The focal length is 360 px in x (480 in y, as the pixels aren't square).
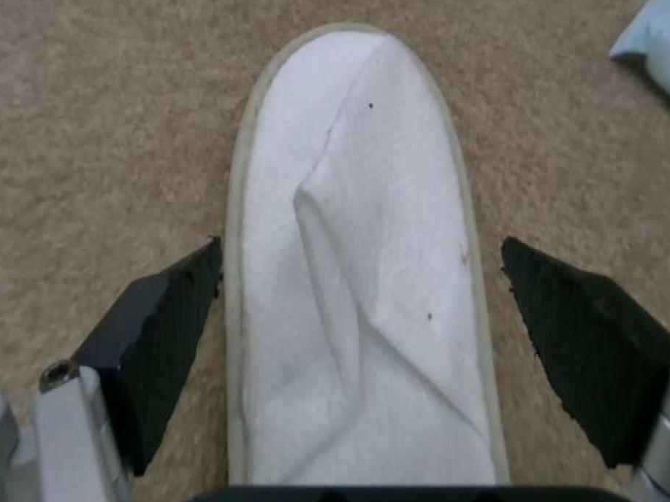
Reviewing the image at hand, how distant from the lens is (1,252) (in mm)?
138

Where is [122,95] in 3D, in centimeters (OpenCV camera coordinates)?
(-10.8, -6.0, 17.9)

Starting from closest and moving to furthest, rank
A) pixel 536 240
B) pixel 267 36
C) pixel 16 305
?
pixel 16 305
pixel 536 240
pixel 267 36

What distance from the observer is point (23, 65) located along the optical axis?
0.590 feet

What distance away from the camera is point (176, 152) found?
168 millimetres

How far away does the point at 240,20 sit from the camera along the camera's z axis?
0.21 metres

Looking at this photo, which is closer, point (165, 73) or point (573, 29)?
point (165, 73)

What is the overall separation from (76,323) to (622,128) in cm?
29.5

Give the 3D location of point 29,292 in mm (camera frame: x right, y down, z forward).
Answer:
(-116, 12, 133)

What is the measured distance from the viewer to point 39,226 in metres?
0.14

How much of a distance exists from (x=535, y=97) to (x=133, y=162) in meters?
0.23

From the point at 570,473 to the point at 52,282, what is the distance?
206mm

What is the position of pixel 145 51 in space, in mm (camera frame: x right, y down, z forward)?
(-104, -83, 194)

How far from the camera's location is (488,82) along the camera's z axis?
216 mm

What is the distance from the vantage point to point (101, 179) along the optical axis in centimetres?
15.7

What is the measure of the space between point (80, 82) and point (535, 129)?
0.25 m

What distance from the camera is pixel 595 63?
239 millimetres

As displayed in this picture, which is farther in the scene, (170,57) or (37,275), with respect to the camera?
(170,57)

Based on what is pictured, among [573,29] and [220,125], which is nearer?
[220,125]

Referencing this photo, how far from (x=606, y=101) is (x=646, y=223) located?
0.242 ft

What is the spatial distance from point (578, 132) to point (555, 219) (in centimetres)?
6.0

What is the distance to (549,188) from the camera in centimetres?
18.5

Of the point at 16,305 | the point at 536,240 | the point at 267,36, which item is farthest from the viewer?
the point at 267,36
